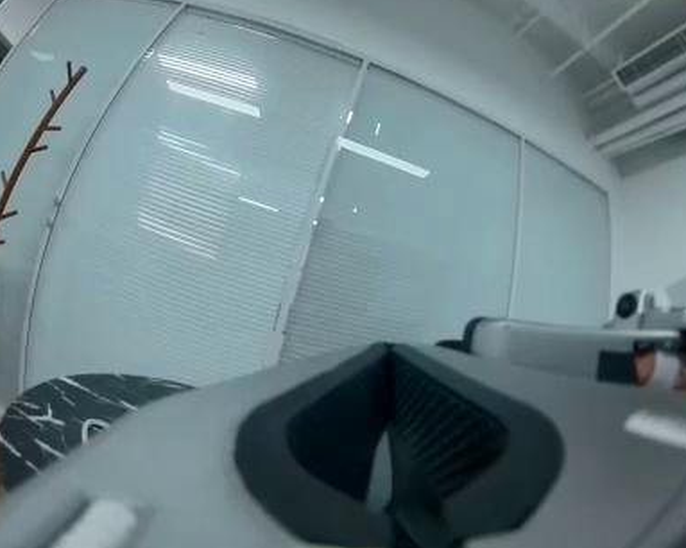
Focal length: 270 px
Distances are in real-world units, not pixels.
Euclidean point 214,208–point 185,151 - 31.0 cm
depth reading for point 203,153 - 108.1 cm
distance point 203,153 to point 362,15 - 131.6 cm
